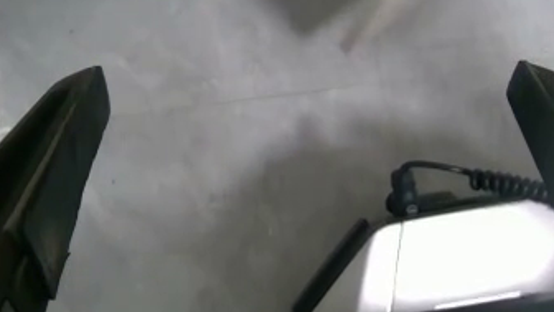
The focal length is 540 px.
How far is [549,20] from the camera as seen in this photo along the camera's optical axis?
2.588 feet

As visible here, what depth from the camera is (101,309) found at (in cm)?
74.4

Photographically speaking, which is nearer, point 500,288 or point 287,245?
point 500,288

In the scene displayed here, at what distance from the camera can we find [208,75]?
768mm

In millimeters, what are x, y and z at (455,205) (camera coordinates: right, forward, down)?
(176, 540, 49)

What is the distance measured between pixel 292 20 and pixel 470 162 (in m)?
0.33

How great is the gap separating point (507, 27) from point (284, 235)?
1.473ft

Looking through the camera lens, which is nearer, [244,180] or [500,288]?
[500,288]

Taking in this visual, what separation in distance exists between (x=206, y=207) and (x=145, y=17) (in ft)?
0.94

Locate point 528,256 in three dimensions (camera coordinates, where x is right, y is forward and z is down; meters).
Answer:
(0.244, 0.532, 0.097)

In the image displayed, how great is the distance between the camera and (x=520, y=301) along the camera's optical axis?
53.8cm

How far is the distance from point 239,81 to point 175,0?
0.15 m

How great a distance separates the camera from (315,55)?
2.542 ft

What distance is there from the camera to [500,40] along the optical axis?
784mm

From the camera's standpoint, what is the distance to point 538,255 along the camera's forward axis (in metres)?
0.53

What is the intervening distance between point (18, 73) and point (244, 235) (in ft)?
1.30

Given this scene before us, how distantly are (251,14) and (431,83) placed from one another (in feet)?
0.92

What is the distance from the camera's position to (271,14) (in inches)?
30.48

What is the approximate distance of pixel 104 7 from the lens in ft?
2.50

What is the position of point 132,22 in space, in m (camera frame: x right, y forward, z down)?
(-0.212, 0.765, -0.194)
